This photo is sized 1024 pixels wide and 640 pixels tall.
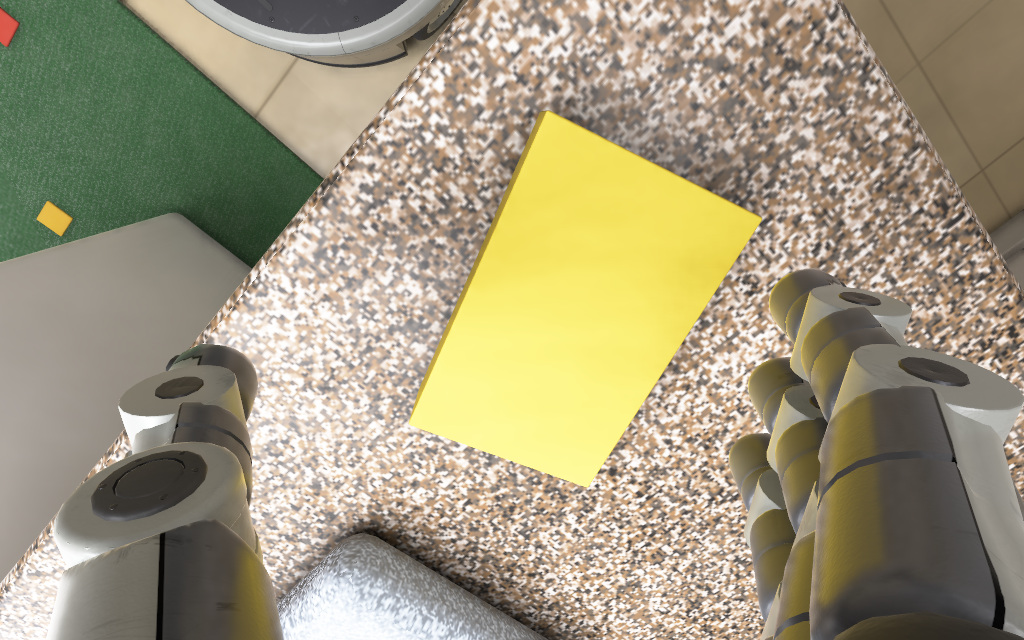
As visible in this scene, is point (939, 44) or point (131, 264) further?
point (939, 44)

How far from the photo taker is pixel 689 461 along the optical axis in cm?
26.0

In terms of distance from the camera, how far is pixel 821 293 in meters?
0.122

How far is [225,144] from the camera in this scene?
3.476 feet

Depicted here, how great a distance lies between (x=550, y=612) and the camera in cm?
30.5

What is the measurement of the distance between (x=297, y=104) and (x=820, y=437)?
1187 mm

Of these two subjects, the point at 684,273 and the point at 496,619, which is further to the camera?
the point at 496,619

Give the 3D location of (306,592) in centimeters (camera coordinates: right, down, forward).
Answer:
(-10.7, 14.2, 25.0)

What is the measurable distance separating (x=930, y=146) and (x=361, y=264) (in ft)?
0.812

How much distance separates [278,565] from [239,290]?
17.1cm

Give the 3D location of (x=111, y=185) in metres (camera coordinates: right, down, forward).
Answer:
(-0.908, -0.305, 1.088)

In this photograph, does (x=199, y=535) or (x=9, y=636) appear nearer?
(x=199, y=535)

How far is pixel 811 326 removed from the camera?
121mm

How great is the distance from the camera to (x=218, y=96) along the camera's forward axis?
1.022 metres

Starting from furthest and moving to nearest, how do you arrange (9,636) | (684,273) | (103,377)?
1. (103,377)
2. (9,636)
3. (684,273)

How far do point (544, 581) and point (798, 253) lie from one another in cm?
23.2

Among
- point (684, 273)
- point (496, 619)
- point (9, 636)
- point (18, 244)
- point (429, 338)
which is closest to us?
point (684, 273)

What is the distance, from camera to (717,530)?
280 mm

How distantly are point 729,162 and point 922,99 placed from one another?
1.272 metres

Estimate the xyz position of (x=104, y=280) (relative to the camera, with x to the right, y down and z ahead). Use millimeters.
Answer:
(-706, -68, 832)

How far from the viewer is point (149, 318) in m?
0.845

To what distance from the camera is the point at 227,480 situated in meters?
0.092

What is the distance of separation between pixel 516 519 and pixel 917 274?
23.4 cm
